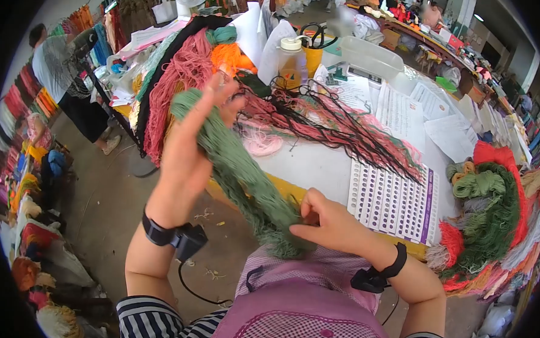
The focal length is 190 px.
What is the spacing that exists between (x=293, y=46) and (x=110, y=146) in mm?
1652

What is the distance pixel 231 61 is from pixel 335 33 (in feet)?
9.754

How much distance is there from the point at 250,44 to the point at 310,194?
0.436m

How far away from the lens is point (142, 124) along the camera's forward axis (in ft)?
1.409

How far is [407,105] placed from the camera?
554 mm

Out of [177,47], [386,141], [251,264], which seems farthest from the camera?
[251,264]

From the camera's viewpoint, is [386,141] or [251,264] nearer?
[386,141]

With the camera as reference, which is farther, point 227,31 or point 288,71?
point 288,71

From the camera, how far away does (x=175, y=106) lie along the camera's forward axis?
0.213 m

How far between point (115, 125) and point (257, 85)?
170.7 cm

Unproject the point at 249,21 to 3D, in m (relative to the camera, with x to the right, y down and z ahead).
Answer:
(-0.063, -0.412, 0.401)

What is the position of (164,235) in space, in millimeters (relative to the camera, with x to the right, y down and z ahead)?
(-150, 94, 224)

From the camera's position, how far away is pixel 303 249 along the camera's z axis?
1.540 feet

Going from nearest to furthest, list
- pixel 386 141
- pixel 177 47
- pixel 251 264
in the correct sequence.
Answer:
pixel 177 47
pixel 386 141
pixel 251 264

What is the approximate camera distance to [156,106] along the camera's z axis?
1.173ft

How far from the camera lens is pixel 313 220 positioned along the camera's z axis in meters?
0.326

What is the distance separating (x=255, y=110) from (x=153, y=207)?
33.3cm

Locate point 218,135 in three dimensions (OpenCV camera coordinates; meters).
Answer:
(-0.064, -0.042, 0.225)

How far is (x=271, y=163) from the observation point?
0.448 metres

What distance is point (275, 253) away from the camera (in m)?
0.463

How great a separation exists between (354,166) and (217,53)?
45.8 cm

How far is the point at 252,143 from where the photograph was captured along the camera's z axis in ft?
1.525

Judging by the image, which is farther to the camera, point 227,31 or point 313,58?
point 313,58
